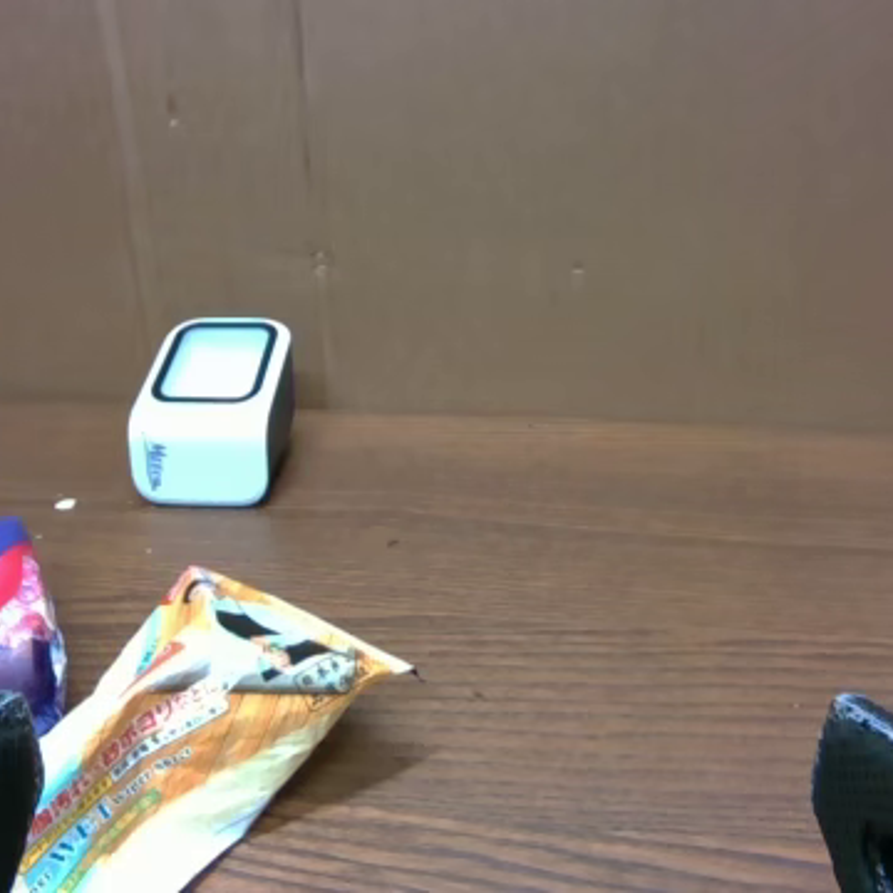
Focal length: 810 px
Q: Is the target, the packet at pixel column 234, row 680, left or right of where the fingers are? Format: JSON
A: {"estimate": "left"}
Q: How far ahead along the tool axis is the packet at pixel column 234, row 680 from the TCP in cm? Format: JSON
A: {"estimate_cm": 15.2}
